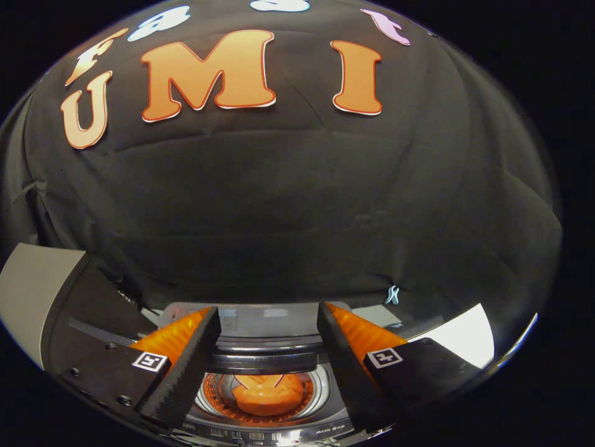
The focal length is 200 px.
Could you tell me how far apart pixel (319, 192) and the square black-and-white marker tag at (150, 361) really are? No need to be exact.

~64 cm

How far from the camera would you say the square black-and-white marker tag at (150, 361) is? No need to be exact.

~5 cm

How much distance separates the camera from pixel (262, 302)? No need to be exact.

~102 cm

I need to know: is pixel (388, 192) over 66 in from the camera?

No

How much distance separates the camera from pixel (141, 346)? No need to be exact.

~6 cm

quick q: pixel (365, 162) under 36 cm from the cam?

No

